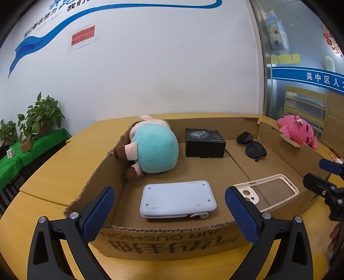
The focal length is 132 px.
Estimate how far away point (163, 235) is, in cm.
8.9
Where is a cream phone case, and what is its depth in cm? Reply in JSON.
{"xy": [269, 191], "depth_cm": 19.5}
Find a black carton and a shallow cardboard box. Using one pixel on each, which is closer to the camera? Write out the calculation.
Black carton: at (204, 142), depth: about 31.5 cm
Shallow cardboard box: at (172, 239), depth: about 9.2 cm
Compare the depths: 9.2 < 31.5
Closer: shallow cardboard box
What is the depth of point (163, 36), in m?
0.663
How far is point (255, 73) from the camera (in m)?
0.788
